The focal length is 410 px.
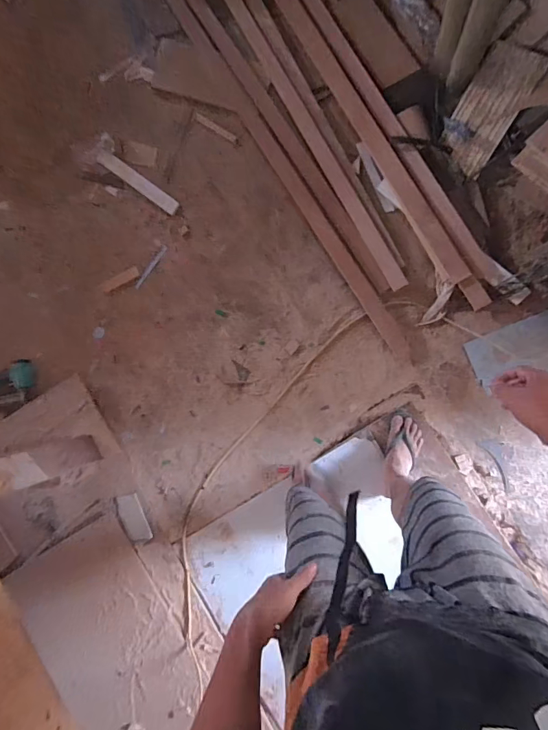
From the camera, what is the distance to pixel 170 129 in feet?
4.825

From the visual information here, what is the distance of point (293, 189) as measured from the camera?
4.573 ft

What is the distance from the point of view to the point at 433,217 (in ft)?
4.100

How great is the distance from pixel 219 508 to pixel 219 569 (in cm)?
19.4

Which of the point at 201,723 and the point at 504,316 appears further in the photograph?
the point at 504,316

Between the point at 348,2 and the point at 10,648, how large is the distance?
201.4cm

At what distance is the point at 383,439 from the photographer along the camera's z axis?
1.255m

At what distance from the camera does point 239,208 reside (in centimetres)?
144.4

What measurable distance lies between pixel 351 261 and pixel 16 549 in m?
1.499

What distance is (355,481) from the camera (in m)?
1.215

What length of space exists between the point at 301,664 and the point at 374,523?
75.0 cm

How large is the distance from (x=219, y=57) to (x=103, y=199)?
651 mm

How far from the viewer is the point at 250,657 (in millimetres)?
482

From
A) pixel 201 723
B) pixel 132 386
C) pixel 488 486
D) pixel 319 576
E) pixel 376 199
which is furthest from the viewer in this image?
pixel 132 386

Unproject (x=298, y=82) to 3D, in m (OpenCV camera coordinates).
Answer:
(0.083, -0.969, 1.392)

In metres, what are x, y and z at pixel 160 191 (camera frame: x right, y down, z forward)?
(-0.409, -0.627, 1.469)

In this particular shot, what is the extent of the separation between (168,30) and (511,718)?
193.4 cm

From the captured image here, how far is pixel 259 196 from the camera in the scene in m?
1.427

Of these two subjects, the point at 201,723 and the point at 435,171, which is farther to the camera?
the point at 435,171

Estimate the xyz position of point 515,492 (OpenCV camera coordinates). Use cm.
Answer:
(70.4, 37.0, 118.2)

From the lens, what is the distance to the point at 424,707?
26.9cm

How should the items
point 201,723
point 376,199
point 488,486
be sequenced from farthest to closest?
point 376,199, point 488,486, point 201,723

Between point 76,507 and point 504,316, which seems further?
point 76,507
